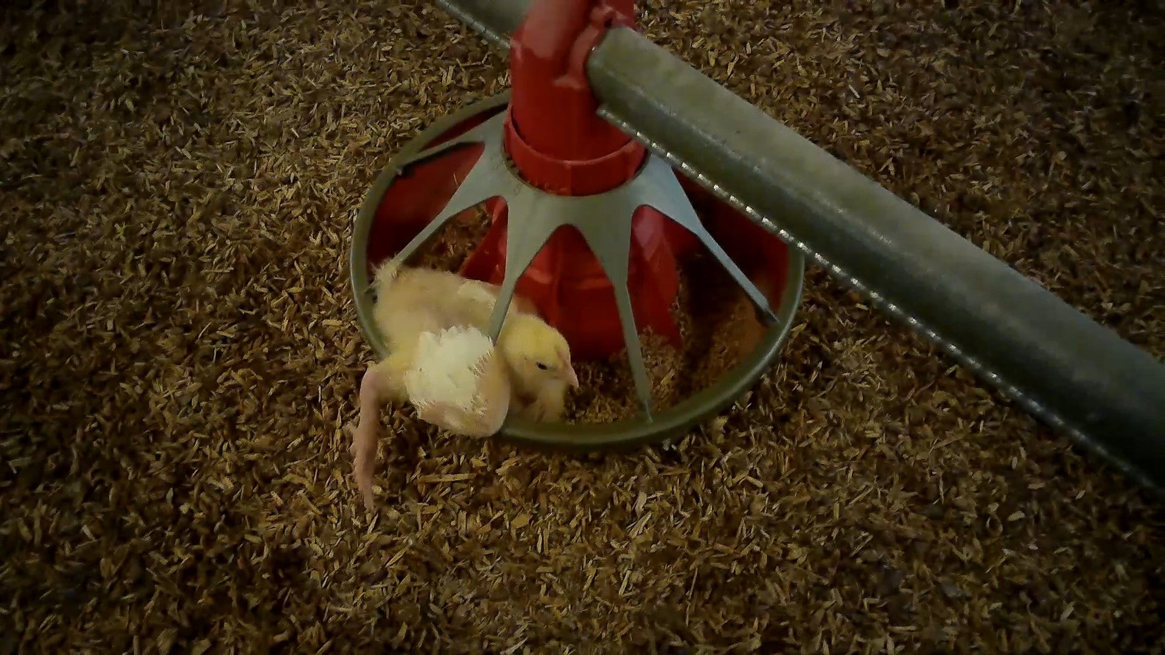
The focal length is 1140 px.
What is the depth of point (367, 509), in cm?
87.1
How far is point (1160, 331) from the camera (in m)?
0.956
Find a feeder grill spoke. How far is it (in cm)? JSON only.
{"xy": [616, 270], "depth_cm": 80.1}
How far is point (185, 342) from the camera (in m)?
0.952
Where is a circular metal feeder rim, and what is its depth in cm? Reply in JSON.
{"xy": [579, 432], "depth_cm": 81.2}
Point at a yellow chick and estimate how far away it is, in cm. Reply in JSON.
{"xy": [457, 360], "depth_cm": 76.5}
